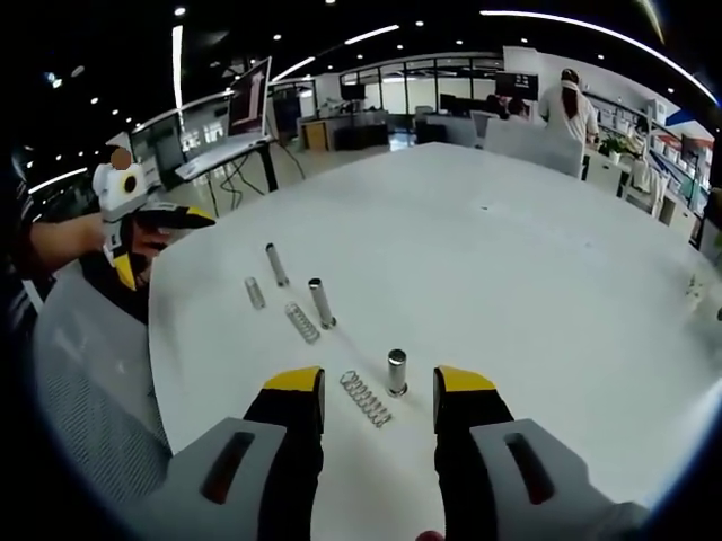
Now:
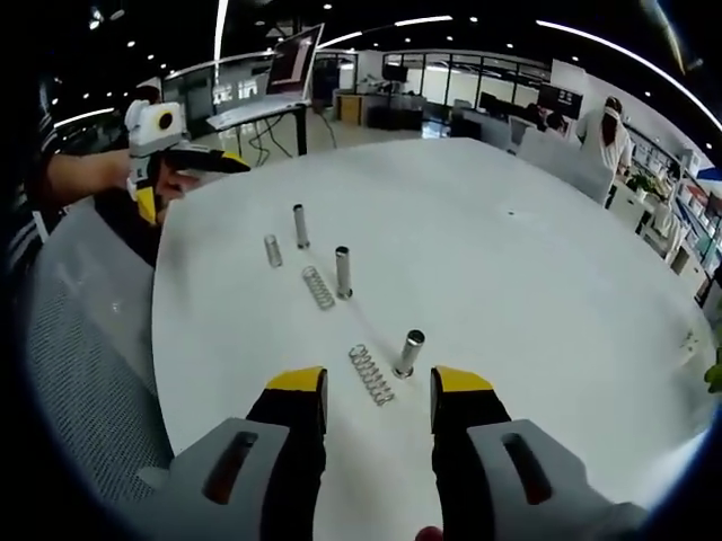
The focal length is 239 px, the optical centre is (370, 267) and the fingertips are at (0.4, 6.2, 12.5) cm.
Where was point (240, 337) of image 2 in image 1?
[236, 381]
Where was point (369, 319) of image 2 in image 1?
[355, 345]
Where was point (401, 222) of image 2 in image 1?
[374, 241]
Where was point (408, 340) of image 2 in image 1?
[390, 361]
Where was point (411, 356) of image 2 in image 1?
[399, 375]
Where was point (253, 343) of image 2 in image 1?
[248, 385]
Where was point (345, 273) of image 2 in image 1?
[323, 304]
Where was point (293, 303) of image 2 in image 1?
[281, 341]
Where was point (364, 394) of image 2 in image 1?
[361, 416]
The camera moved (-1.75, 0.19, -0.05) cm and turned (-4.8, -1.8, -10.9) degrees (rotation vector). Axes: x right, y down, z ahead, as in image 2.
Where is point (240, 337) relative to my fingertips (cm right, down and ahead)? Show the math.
Match in image 1: (236, 381)
Lens distortion: too large to triangulate
Estimated depth ≈ 19.3 cm
Right of the camera ≈ -12.1 cm
Down from the camera ≈ 6.6 cm
Offset = (right, down, depth) - fingertips = (-12.1, 6.6, 19.3) - (0.4, 6.2, 12.5) = (-12.5, 0.4, 6.8) cm
Would closing now pinch that exact spot? no
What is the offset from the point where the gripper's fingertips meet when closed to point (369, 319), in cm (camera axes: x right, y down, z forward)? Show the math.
Match in image 1: (355, 345)
Lens distortion: small
Corrected for the turn = (355, 345) rotated by (4.8, 1.8, 10.9) degrees = (350, 320)
Shift in x = 350 - 369 = -19 px
Pixels from centre = 350 - 370 = -20 px
Depth = (focal length × move right - pixels from centre × move ahead) / shift = (239 × (-1.75) - (-20) × (-0.05)) / (-19) = (-418.25 - 1) / (-19) = -419.25 / (-19) = 22.1 cm
Right of the camera = (x - centre x) × depth / focal length = (369 - 370) × 22.1 / 239 = -0.1 cm
Down from the camera = (y - centre y) × depth / focal length = (319 - 267) × 22.1 / 239 = 4.8 cm
Offset = (right, down, depth) - fingertips = (-0.1, 4.8, 22.1) - (0.4, 6.2, 12.5) = (-0.5, -1.4, 9.6) cm
Would closing now pinch that exact spot? no
